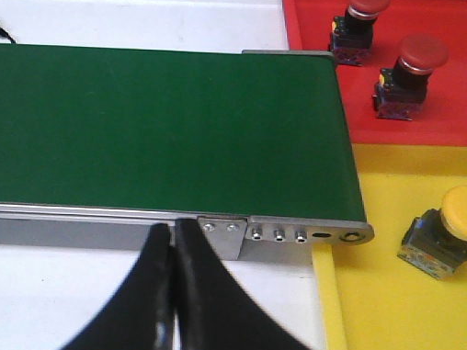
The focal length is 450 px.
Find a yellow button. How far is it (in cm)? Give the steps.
Pixel: (453, 208)
Endpoints: (454, 187), (454, 235)
Size in the image = 235 - 187 = 48 px
Physical size ~ 3.1 cm
Distance from the camera = focal length * physical size / size in the image = 450 * 3.1 / 48 = 29.1 cm
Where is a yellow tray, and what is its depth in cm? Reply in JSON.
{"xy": [388, 312], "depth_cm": 32.3}
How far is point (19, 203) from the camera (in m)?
0.300
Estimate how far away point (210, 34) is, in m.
0.499
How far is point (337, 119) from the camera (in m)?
0.341
